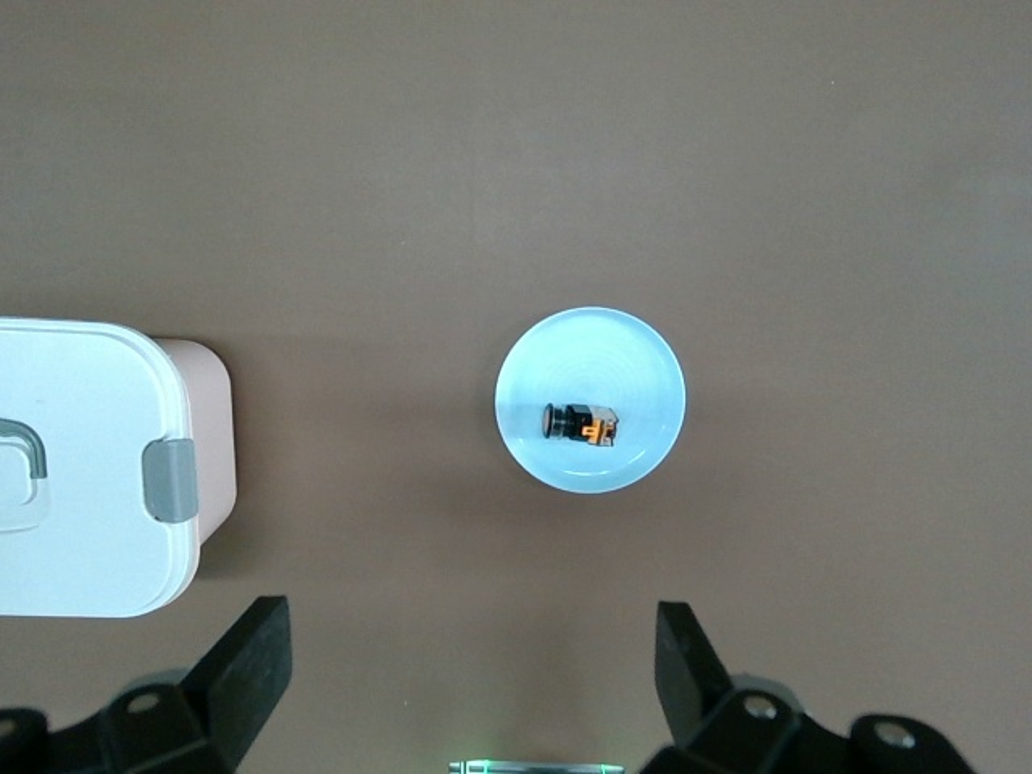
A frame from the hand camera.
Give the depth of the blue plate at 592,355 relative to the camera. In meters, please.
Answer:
0.617
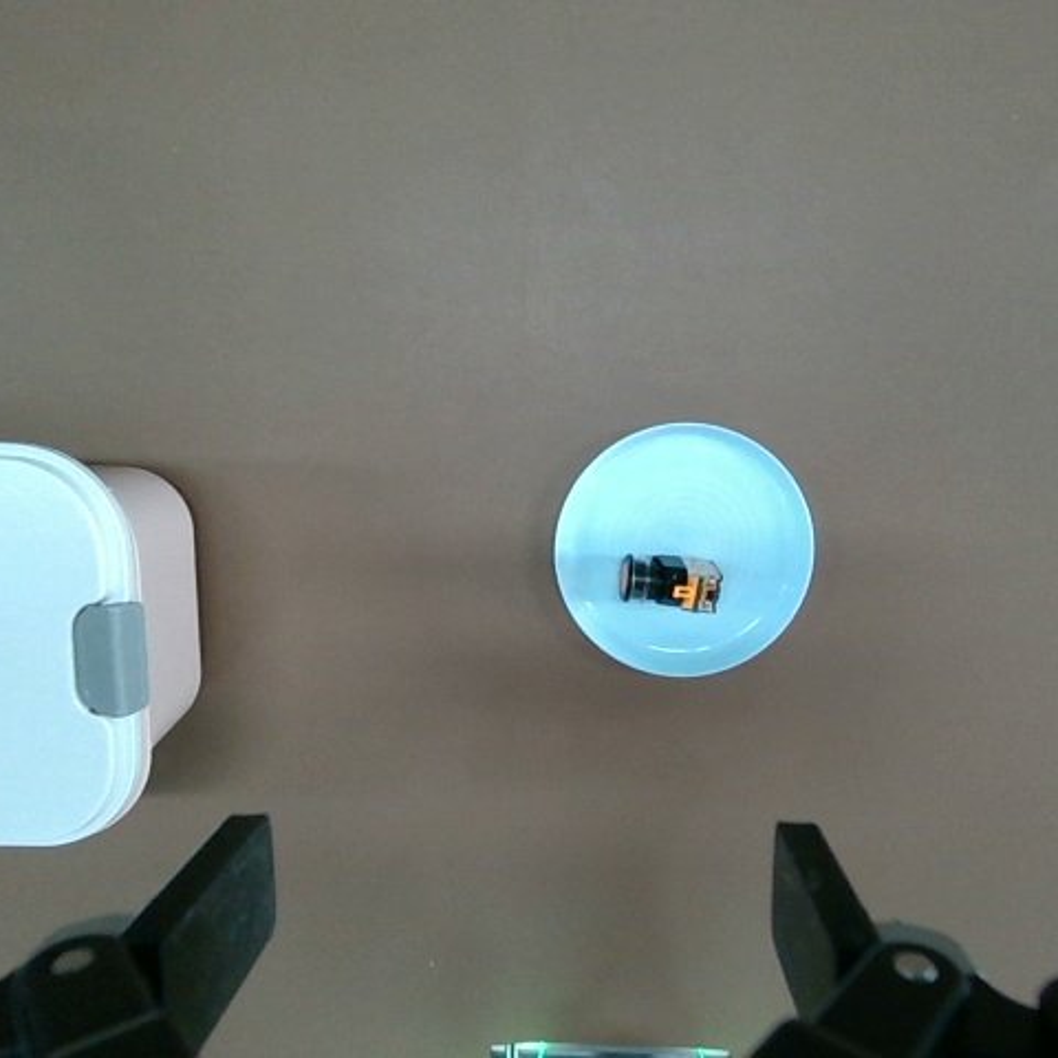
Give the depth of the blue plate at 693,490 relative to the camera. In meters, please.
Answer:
0.619
